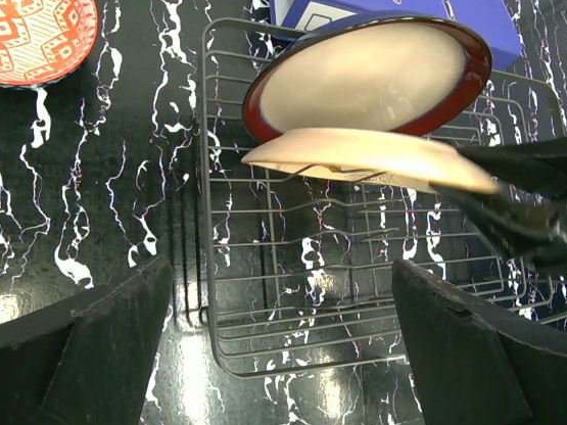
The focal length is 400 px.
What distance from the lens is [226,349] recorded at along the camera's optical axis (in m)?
0.36

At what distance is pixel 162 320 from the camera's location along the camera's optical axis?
0.14m

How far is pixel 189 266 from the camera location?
357mm

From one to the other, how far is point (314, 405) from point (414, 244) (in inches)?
8.31

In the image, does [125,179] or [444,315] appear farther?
[125,179]

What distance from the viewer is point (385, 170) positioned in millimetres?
241

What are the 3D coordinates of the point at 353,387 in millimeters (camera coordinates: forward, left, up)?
(403, -72, -179)

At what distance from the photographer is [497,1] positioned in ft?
1.67

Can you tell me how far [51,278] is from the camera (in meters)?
0.31

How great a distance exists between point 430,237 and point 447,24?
0.28m

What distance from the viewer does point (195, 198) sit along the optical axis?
36.9cm

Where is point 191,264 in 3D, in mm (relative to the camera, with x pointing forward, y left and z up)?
(358, 82, -46)

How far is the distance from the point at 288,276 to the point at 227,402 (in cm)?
12.6

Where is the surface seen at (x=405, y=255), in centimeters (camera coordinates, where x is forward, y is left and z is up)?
(45.8, -14.0, -5.0)

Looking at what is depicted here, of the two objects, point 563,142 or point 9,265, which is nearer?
point 563,142

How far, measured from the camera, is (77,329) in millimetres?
81

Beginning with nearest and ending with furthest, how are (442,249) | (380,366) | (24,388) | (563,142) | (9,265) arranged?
(24,388) < (563,142) < (9,265) < (380,366) < (442,249)

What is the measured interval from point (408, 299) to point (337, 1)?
0.35 meters

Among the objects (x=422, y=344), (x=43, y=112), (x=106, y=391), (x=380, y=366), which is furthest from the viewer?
(x=380, y=366)

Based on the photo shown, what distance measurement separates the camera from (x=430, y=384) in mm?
110

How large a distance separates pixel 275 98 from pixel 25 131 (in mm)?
204

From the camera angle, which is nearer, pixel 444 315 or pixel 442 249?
pixel 444 315

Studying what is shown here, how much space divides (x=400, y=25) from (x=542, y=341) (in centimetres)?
23.4
